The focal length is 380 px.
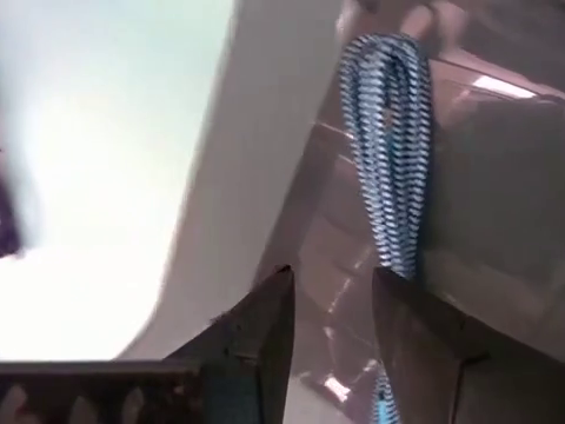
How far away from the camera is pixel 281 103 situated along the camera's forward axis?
0.166 m

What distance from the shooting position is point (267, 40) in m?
0.166

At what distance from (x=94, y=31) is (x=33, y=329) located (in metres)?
0.244

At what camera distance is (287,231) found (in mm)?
173

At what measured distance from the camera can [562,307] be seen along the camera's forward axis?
0.124 m

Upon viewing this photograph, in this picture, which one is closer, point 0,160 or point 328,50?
point 328,50

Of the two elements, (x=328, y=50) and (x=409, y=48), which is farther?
(x=328, y=50)

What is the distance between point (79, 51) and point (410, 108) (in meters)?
0.206

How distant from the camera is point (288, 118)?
164 millimetres

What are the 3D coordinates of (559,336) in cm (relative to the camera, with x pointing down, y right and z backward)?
(4.3, 9.6, -12.5)

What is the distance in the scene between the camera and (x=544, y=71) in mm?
115

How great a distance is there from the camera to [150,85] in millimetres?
208

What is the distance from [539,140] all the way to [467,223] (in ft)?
0.115

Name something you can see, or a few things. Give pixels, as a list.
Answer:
- blue braided cable [387, 153]

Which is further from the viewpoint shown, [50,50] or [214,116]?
[50,50]

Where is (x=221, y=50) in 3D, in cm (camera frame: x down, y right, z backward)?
(-7.6, -2.8, -18.0)

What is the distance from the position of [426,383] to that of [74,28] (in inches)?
10.38

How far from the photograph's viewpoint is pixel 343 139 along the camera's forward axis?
0.153 m
